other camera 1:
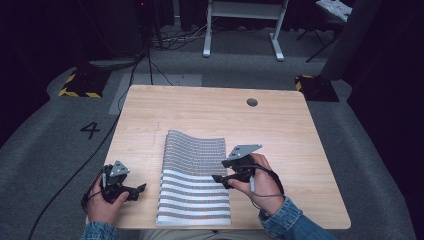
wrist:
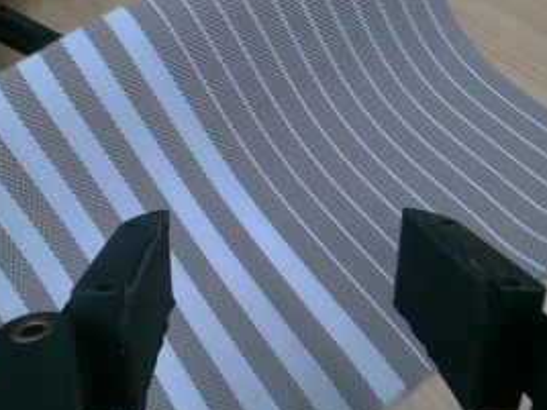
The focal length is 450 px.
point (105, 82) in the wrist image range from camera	213mm.
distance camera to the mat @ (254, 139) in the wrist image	235mm.
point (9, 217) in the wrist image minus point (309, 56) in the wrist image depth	-47mm.
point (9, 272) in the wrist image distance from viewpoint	201mm.
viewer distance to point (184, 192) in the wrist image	223mm.
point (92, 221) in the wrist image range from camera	214mm.
